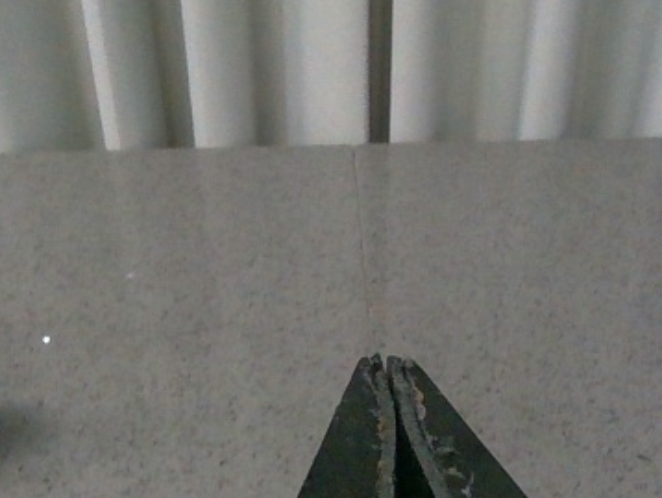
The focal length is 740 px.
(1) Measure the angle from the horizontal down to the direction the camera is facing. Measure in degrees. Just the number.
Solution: 33
